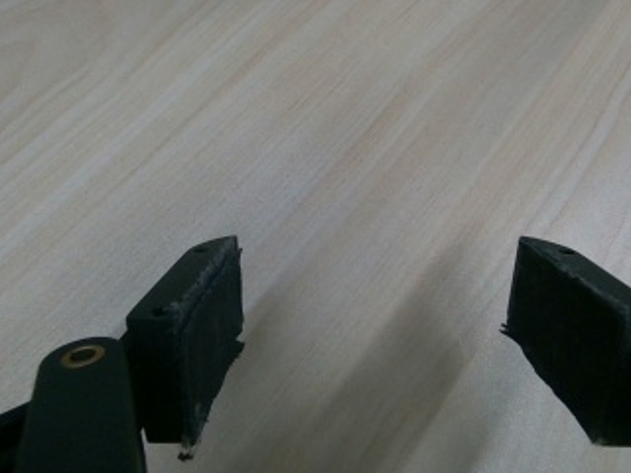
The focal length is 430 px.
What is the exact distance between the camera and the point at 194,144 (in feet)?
0.453

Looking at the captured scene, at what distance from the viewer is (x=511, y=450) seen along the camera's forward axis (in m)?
0.110

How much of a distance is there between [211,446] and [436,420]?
2.31 inches

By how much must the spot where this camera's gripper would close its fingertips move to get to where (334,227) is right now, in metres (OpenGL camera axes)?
(-0.010, 0.010, -0.017)

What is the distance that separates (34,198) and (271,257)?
72mm

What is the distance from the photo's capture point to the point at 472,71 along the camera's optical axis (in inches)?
5.95

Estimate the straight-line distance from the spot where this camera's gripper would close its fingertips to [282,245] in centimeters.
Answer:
3.0

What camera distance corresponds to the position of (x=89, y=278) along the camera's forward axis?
0.403ft

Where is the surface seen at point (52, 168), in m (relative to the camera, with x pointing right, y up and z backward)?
(-0.080, 0.021, -0.134)

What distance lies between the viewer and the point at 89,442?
49 mm

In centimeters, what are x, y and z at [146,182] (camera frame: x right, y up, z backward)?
(-5.1, 1.7, -13.3)

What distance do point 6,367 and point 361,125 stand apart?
12.2 centimetres

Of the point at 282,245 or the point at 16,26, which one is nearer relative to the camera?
the point at 282,245

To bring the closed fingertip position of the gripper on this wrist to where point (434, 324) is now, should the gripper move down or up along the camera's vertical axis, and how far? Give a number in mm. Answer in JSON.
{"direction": "down", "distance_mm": 18}

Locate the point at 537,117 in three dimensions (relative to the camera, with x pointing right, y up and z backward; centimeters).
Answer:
(7.8, 4.2, -14.6)

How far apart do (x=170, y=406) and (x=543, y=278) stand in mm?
73

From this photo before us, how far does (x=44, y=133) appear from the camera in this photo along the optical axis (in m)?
0.138

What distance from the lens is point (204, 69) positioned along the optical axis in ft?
0.484

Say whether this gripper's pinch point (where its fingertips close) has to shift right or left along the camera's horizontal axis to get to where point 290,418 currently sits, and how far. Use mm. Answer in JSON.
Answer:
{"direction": "left", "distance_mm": 22}

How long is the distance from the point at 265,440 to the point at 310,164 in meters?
0.081

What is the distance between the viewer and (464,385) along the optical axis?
115 mm

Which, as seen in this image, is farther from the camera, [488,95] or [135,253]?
[488,95]

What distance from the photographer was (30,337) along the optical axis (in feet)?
0.384

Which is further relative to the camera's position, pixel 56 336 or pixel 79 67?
pixel 79 67

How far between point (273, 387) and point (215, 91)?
9.6 centimetres
